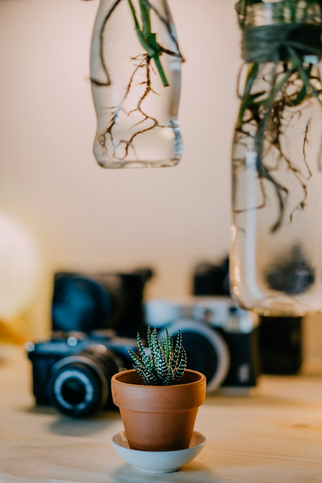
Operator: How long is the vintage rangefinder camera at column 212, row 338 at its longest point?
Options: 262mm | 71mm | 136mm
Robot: 136mm
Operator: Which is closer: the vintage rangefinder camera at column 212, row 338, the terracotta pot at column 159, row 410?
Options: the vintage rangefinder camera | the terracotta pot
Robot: the terracotta pot
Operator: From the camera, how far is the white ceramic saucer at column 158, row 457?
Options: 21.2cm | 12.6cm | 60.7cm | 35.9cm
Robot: 60.7cm
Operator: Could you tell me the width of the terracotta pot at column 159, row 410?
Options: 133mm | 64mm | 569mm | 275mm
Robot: 64mm
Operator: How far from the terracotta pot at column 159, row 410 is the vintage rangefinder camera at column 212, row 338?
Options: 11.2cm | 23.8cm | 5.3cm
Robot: 23.8cm
